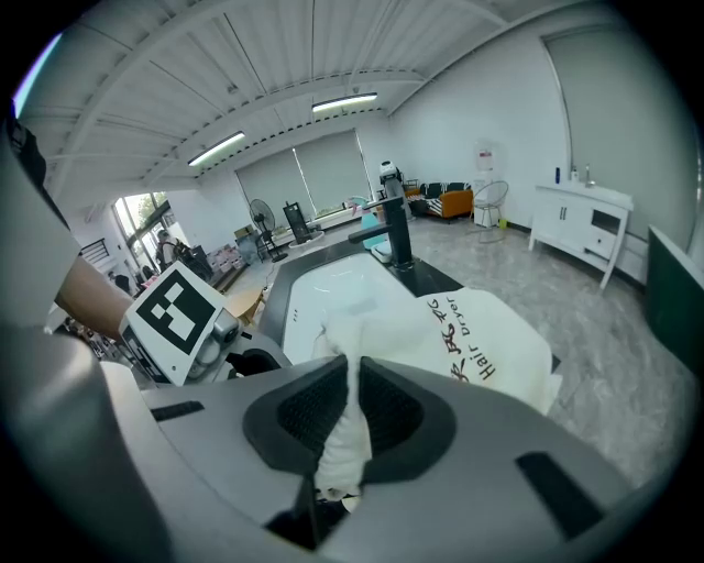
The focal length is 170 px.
- range delta the spot at (420,211) minus the spot at (347,244): 7.6ft.
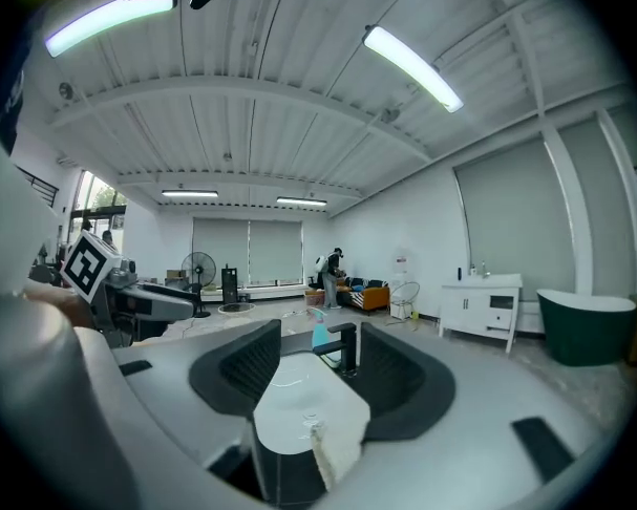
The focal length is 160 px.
- range delta the spot at (312,226) minus the spot at (206,194): 8.9ft.
